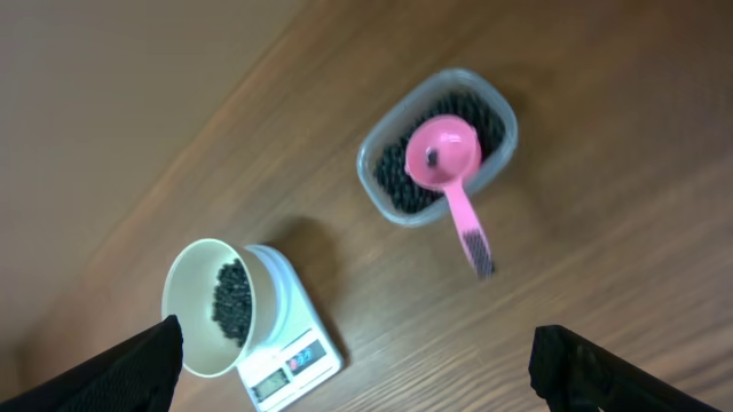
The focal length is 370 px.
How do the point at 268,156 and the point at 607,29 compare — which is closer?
the point at 607,29

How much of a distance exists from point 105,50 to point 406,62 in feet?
1.280

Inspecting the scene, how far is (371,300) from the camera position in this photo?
0.463 metres

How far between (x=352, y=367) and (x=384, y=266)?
135mm

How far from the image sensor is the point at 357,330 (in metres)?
0.467

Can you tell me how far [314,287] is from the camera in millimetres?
506

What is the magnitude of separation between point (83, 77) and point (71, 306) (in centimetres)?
56.6

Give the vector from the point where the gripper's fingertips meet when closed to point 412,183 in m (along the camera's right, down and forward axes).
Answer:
(0.054, -0.058, 0.308)

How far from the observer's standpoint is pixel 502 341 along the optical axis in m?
0.386

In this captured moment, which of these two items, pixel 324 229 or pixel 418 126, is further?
pixel 324 229

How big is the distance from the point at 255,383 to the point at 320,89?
1.391ft

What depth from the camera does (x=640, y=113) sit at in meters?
0.352

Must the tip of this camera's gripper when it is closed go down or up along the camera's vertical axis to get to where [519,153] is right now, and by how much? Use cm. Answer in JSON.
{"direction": "up", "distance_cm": 9.0}

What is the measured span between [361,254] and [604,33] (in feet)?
1.177

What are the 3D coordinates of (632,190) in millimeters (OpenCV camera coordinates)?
(255, -14, 347)

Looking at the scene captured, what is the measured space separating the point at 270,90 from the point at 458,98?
0.325 meters

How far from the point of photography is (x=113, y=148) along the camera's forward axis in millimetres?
602

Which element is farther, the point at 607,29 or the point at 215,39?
the point at 215,39

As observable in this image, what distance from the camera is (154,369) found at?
0.268ft

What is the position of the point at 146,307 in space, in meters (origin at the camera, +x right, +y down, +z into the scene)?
(-0.398, 0.187, 0.677)

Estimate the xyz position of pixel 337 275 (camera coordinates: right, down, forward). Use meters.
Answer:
(-0.033, 0.092, 0.491)

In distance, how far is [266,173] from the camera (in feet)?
1.877

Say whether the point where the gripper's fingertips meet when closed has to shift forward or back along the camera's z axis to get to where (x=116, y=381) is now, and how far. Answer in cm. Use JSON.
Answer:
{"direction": "back", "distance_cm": 2.5}

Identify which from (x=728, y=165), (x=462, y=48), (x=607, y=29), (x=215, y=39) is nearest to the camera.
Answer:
(x=728, y=165)

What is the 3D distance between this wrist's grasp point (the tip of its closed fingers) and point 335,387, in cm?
42.8

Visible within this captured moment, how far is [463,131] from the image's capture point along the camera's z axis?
1.206 feet

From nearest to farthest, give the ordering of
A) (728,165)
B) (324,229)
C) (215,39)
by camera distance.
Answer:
(728,165) → (324,229) → (215,39)
